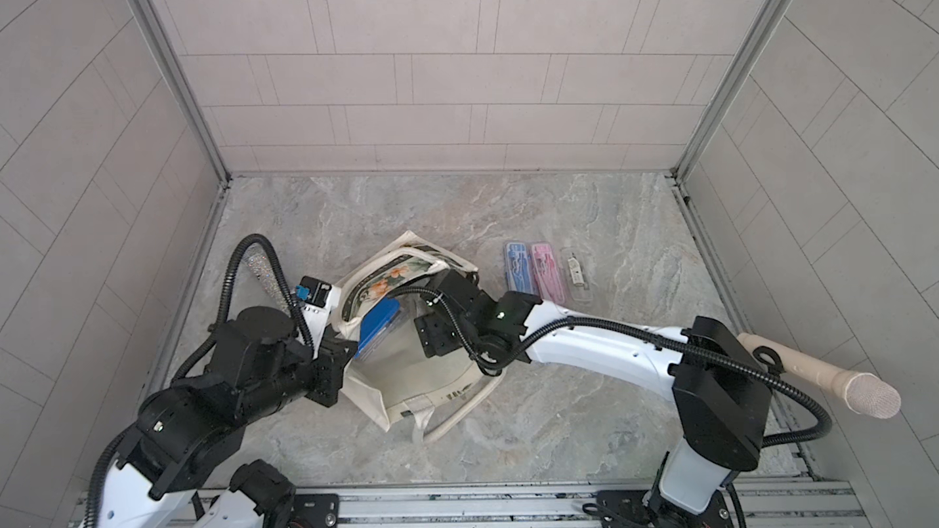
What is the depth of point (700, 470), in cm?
55.3
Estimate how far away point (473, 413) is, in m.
0.839
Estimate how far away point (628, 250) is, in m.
1.065
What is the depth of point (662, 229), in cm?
110.0
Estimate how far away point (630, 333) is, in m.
0.502
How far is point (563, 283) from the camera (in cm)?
100.3
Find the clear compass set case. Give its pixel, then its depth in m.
(577, 273), 1.009 m
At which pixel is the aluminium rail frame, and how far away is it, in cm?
(269, 523), 63.4 cm
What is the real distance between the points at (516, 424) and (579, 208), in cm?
53.0
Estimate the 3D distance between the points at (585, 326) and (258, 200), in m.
0.867
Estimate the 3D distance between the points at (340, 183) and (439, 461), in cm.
66.9
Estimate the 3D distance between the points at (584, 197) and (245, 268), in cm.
78.8
